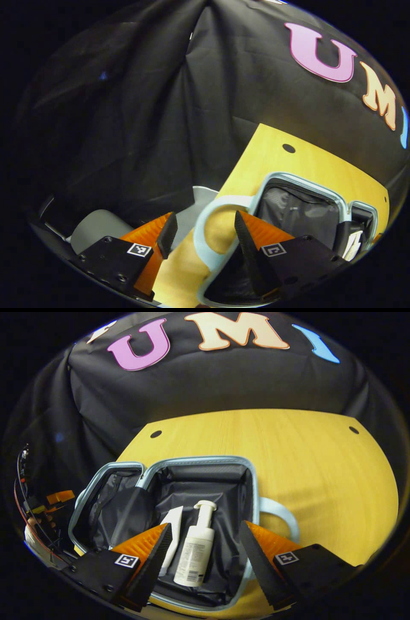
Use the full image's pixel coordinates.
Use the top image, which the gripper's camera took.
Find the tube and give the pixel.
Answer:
(355,245)

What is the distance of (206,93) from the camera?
0.58 m

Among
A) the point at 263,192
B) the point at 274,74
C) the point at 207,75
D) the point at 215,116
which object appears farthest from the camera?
the point at 215,116

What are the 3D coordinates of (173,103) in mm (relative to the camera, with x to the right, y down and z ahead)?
(-140, -252, 557)

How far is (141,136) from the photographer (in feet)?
1.68

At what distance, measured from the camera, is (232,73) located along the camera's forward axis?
0.48 meters

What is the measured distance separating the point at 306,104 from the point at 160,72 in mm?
592

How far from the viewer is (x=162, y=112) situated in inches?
21.39

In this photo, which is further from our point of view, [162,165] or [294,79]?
[162,165]

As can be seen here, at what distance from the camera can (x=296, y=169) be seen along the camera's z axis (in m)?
0.35

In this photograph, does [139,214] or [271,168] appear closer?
[271,168]

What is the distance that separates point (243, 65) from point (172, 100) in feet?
1.16

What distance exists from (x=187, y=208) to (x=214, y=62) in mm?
1035

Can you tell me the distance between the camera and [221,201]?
0.691ft

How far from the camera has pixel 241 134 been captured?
66.8cm

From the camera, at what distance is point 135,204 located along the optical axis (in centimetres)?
60.5

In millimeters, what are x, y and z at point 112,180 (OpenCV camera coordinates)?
(-394, 125, 472)

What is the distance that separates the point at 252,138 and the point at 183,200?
68.6 cm
